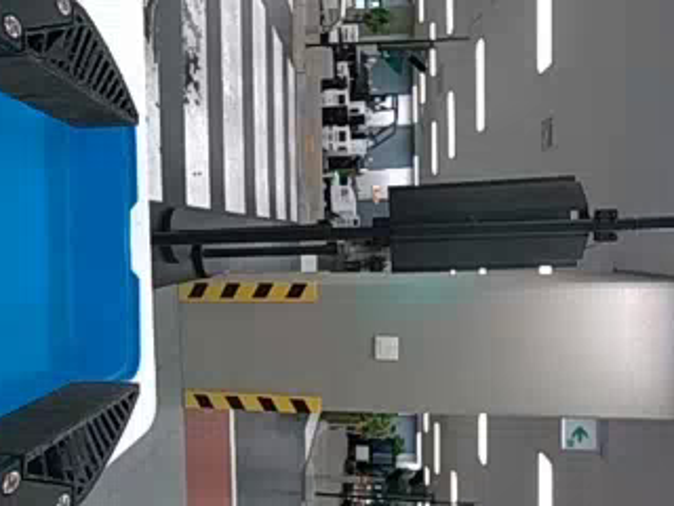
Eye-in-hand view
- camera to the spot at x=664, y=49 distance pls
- 9 feet from the camera.
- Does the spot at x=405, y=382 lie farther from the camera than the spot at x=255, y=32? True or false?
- false
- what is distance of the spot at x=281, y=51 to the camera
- Approximately 18 feet.
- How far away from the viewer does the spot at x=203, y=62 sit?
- Somewhere near 10 feet.
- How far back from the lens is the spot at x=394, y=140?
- Depth: 34 feet.
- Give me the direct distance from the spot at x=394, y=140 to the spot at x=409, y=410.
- Roughly 28 feet.
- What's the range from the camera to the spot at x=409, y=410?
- Close to 8 feet.
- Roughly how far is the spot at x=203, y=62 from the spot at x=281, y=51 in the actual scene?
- 10 feet or so.
